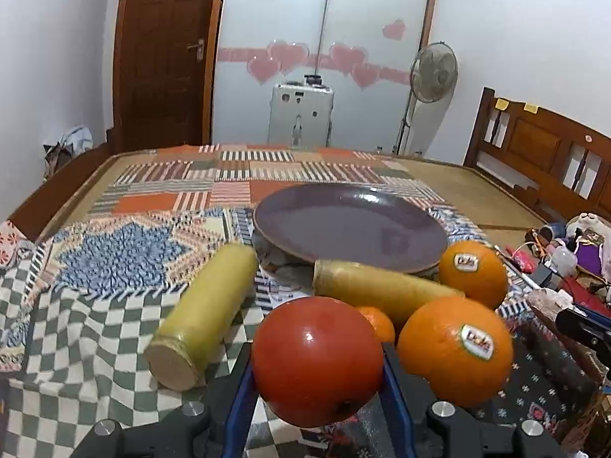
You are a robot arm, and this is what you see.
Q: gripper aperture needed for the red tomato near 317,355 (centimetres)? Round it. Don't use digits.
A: Four centimetres.
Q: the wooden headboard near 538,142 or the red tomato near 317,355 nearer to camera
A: The red tomato.
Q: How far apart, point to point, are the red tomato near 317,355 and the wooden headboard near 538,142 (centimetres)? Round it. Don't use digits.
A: One hundred sixty-two centimetres.
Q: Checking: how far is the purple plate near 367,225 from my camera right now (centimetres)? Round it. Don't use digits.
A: Thirty-three centimetres.
